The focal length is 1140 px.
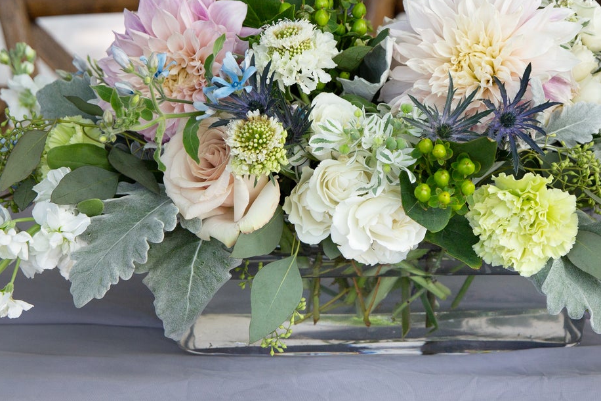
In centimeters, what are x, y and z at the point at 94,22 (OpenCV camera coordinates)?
(-54, -47, 303)

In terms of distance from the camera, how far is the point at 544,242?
0.73m

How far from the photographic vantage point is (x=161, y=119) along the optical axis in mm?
773

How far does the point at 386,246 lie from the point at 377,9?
90 centimetres

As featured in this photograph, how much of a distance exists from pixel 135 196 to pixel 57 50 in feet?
3.05

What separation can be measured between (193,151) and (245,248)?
80mm

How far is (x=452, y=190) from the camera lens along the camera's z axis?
74cm

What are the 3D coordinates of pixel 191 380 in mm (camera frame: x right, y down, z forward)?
(-83, 138, 889)

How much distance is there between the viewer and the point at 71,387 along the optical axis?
0.89 m

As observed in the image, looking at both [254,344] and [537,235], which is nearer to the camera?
[537,235]

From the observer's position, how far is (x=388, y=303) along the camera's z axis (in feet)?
2.93

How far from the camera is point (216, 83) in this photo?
75 cm

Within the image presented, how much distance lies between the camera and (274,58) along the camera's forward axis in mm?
762

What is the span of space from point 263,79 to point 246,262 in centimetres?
16

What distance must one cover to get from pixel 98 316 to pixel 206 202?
0.27 m

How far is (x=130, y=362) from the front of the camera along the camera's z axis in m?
0.92

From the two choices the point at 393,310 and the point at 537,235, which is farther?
the point at 393,310

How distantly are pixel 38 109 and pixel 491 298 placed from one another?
0.40m

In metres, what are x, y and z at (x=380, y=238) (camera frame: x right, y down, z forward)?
(0.05, 0.03, 0.77)

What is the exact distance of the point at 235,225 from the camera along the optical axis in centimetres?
79

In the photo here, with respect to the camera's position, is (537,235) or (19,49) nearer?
(537,235)
